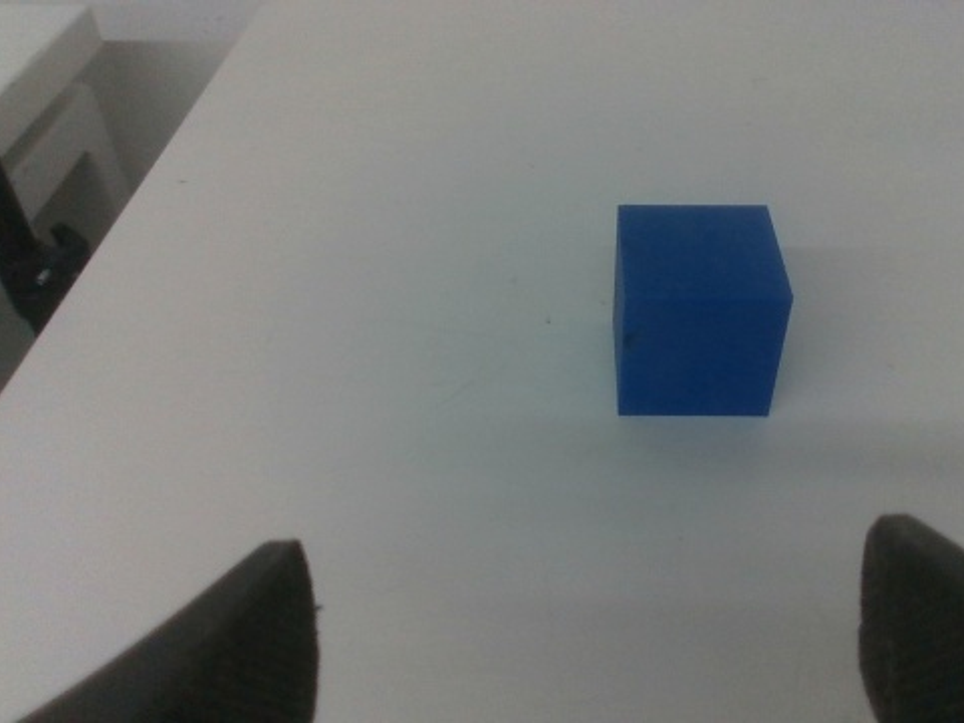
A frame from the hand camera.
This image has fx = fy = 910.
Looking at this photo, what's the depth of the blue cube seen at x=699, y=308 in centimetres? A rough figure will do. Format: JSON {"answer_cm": 26}
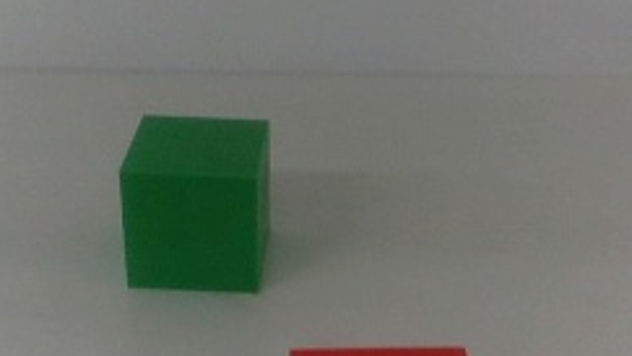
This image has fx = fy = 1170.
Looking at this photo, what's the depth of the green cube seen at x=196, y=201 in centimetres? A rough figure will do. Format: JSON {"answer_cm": 43}
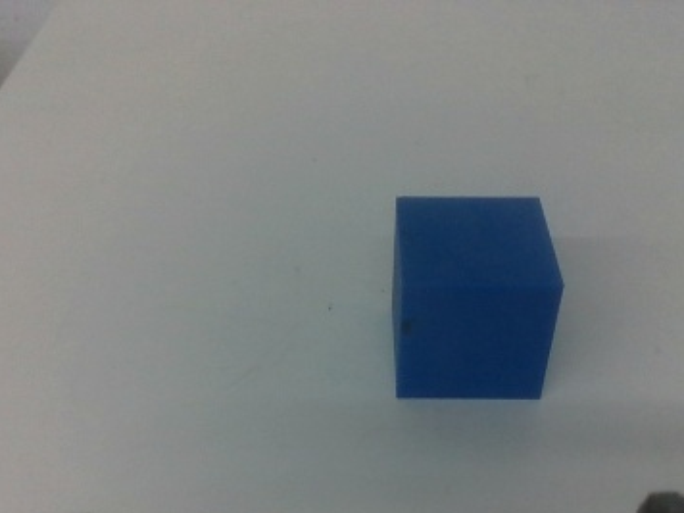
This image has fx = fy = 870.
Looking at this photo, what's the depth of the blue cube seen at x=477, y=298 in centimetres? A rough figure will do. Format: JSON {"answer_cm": 26}
